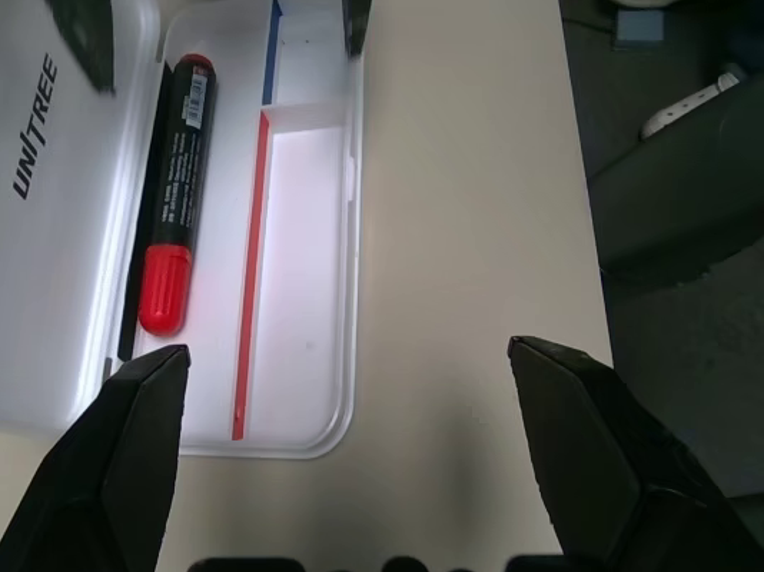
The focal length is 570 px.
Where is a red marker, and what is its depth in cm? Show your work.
Pixel: (168, 259)
Edge pixels: (158, 192), (201, 198)
Span in the image = √((201 - 158)² + (198 - 192)²) = 43 px
Real span ≈ 1.6 cm
Depth = focal length · real span / span in the image = 570 · 1.6 / 43 = 21.2 cm
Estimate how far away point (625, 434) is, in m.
0.082
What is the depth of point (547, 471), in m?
0.104
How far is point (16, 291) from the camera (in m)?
0.174
